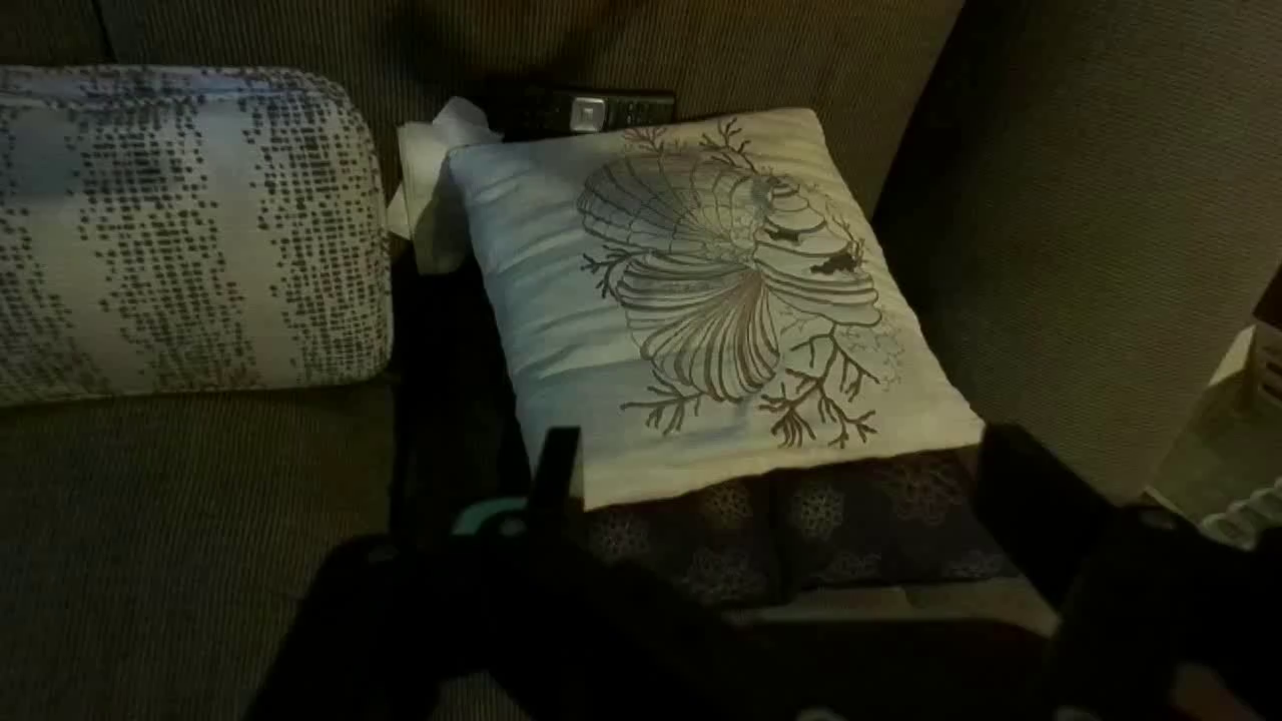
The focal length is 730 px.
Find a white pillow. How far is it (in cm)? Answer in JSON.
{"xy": [201, 240], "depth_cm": 58.3}
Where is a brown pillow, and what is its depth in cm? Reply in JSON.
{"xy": [821, 516], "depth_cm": 66.1}
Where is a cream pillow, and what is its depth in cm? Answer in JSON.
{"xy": [721, 301], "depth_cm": 61.8}
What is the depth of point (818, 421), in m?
0.59
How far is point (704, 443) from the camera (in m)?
0.55
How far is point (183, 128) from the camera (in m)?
0.56
